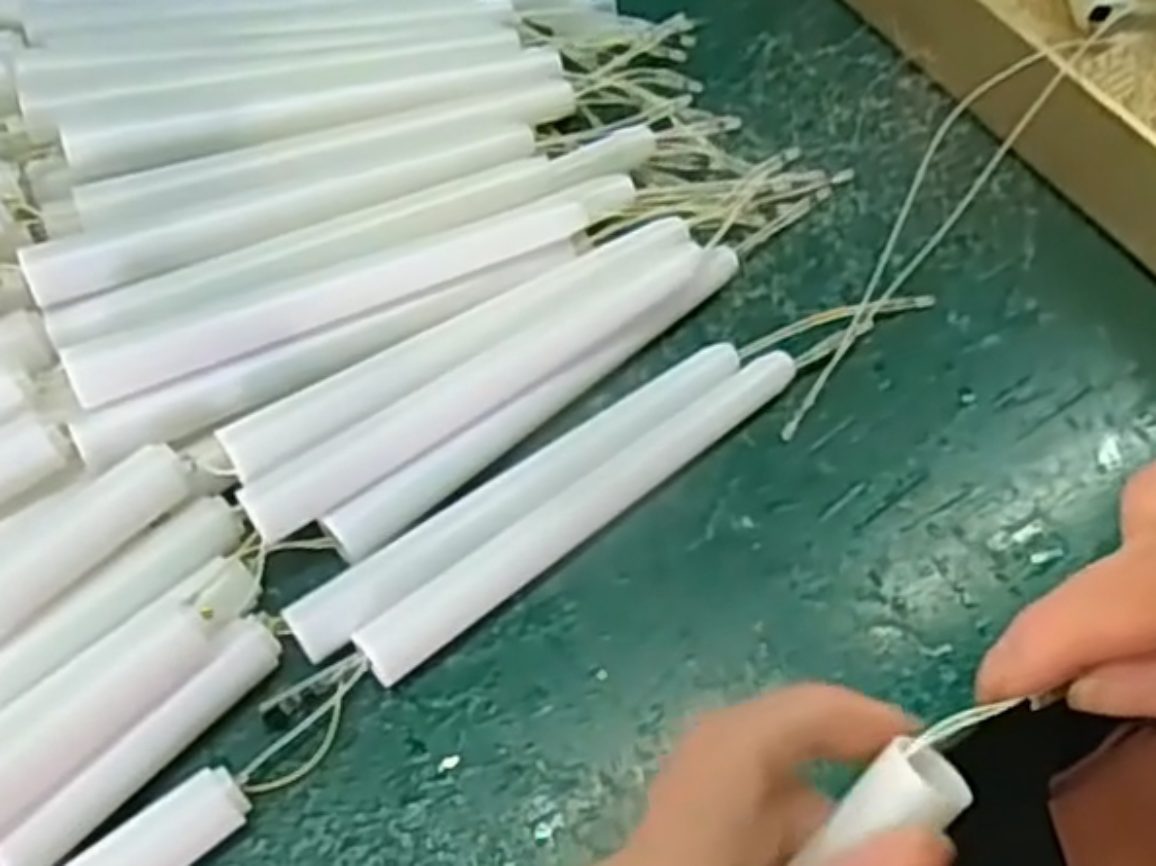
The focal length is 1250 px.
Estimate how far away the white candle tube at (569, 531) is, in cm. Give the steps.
Opposite edges: (368, 663), (795, 365)
Real size: about 14.7 cm
Size in the image = sqrt((795 - 368)^2 + (663 - 365)^2) = 521 px
Depth = focal length * real size / size in the image = 1250 * 14.7 / 521 = 35.3 cm
